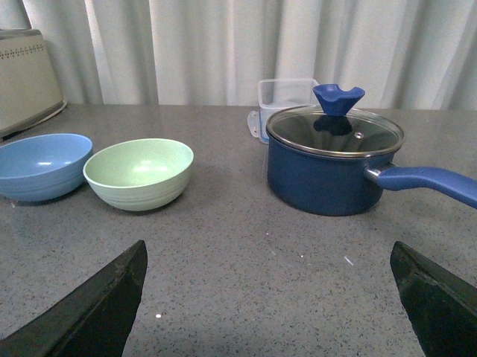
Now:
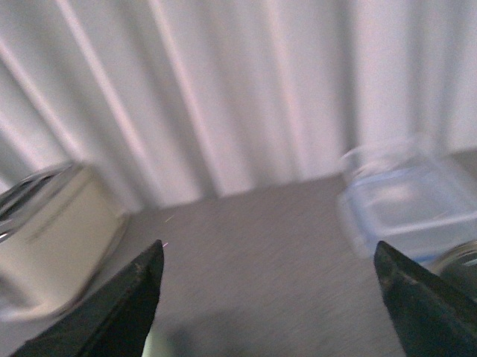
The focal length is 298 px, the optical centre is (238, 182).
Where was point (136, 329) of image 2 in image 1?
on the gripper
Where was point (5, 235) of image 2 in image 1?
out of view
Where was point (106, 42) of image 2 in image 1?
out of view
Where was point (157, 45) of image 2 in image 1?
out of view
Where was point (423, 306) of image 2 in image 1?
on the gripper
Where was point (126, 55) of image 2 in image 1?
out of view
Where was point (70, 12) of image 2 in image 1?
out of view
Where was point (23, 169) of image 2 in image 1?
out of view
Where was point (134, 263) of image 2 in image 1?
on the gripper
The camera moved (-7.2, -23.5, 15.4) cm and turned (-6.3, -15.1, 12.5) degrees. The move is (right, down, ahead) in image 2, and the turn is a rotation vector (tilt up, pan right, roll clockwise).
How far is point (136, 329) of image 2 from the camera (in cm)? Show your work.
Match in image 1: it moves with the camera, so can't triangulate
Depth ≈ 7.9 cm
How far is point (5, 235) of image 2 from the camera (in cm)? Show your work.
Match in image 1: out of view, so can't triangulate
Depth ≈ 39.4 cm
